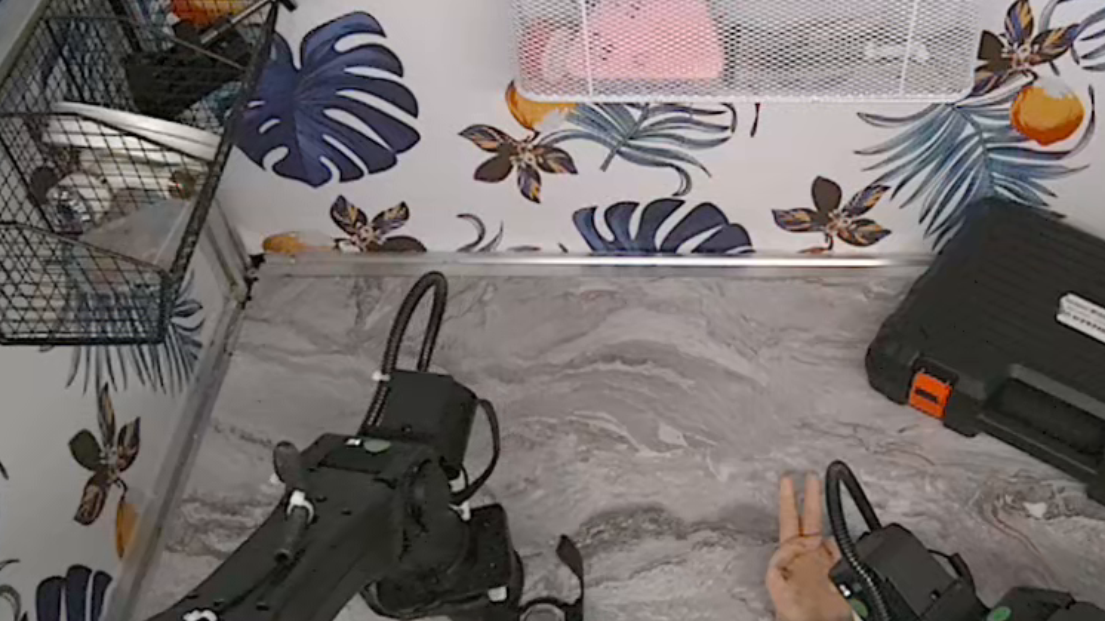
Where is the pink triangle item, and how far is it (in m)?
(656, 8), 0.938 m
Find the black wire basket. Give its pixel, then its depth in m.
(52, 184), 0.858 m
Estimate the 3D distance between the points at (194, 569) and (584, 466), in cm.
36.5
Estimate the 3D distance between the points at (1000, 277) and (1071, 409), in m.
0.171
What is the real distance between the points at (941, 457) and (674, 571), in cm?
28.8
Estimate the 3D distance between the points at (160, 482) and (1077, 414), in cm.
90.7
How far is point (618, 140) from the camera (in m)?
1.167
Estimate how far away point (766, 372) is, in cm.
114.9
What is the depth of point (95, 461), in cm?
101.4
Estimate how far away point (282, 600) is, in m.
0.527
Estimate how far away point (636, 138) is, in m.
1.162
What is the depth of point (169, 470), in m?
1.128
